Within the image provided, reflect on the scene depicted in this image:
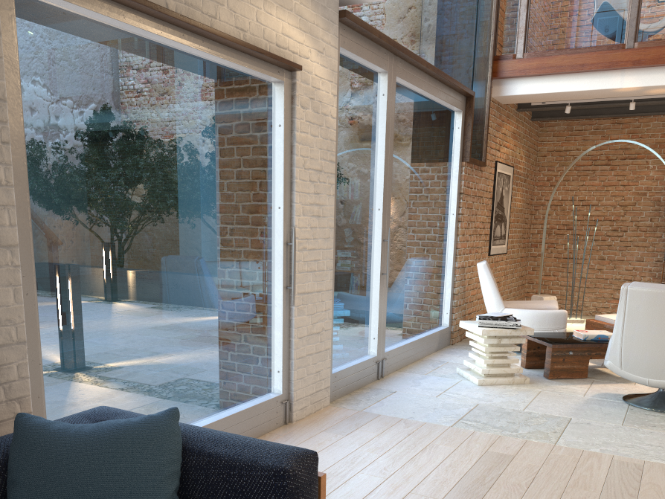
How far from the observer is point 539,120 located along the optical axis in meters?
10.0

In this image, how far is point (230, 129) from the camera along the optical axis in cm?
385

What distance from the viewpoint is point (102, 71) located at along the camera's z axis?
120 inches

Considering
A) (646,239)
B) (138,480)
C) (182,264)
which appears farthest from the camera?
(646,239)

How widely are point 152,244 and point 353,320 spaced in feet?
7.85

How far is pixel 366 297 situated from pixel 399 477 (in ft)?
7.46

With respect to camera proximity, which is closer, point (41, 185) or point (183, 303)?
point (41, 185)

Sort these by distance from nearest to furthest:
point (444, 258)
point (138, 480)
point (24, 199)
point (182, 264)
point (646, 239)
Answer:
point (138, 480), point (24, 199), point (182, 264), point (444, 258), point (646, 239)

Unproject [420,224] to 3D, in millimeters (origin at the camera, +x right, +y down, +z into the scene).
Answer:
(876, -239, 6586)

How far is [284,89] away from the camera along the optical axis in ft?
13.8

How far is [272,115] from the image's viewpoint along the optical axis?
422 centimetres

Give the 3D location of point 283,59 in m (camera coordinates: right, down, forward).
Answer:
(-0.29, -1.09, 4.06)

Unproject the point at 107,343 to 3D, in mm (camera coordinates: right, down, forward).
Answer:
(-1064, 440, 3039)

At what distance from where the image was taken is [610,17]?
749 cm

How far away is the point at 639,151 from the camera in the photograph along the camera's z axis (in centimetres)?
999

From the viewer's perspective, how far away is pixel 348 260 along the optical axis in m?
5.22

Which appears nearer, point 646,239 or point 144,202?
point 144,202

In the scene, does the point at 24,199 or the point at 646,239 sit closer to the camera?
the point at 24,199

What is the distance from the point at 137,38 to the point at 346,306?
265cm

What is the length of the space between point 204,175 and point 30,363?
1.46 meters

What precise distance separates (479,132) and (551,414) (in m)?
3.92

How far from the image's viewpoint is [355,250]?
5.33m

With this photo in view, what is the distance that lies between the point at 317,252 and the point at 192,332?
1.28m
